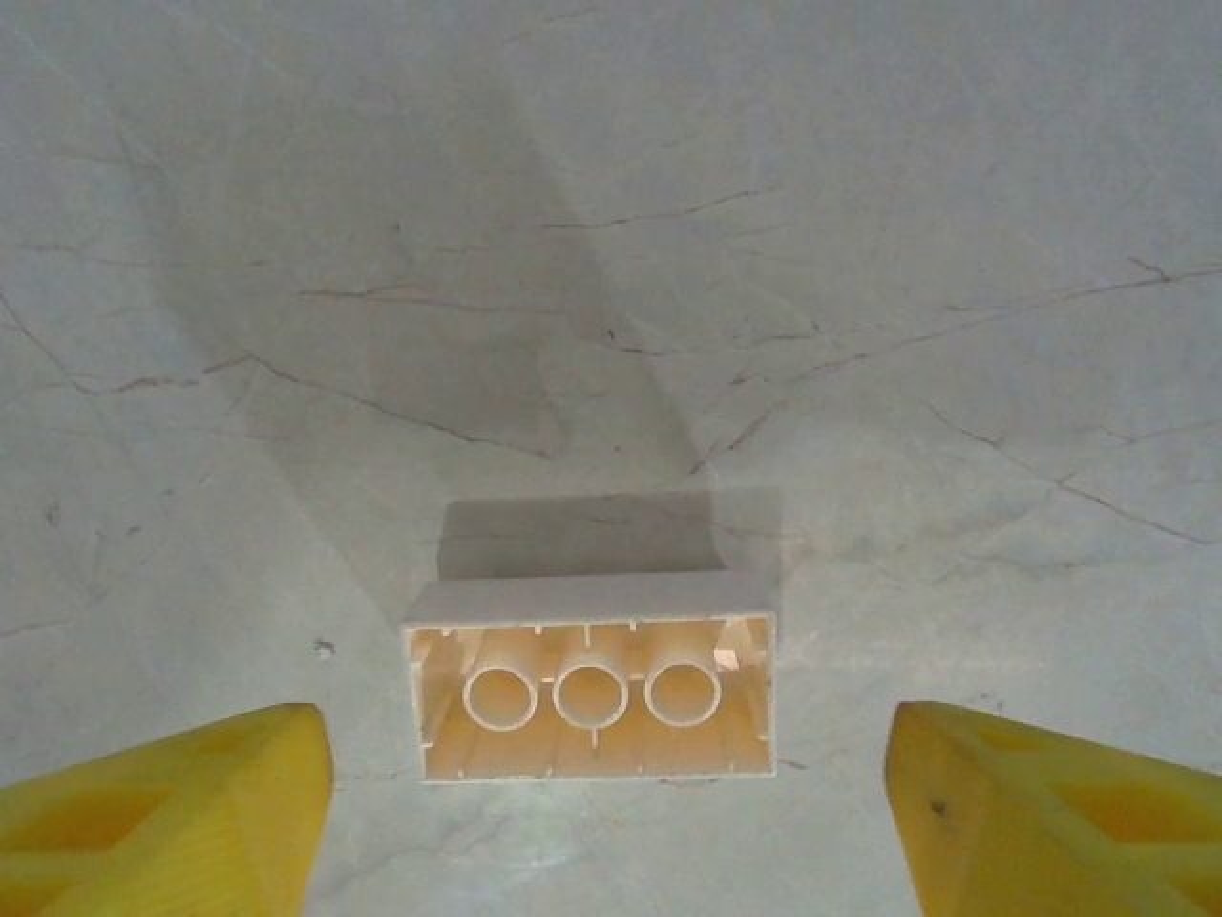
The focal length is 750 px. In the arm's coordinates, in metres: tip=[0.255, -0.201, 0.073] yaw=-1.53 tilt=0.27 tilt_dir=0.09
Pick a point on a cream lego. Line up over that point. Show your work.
Cream lego: pixel (590, 688)
Spot straight below the gripper: (607, 623)
Gap right in the image ~ -0.003 m
Gap up in the image ~ -0.013 m
Image right, in the arm's axes = (cos(yaw), sin(yaw)) = (cos(-1.53), sin(-1.53)) = (0.041, -0.999)
Image up, in the arm's axes = (-sin(yaw), cos(yaw)) = (0.999, 0.041)
Move = gap right * image right + gap up * image up = -0.003 * (0.041, -0.999) + (-0.013) * (0.999, 0.041) = (-0.013, 0.002) m
New position = tip + move = (0.255, -0.201) + (-0.013, 0.002) = (0.242, -0.199) m
Length of the move = sqrt((-0.013)**2 + 0.002**2) = 0.013 m
Lined up before moving (within 0.02 m)? 0.013 < 0.02, so yes
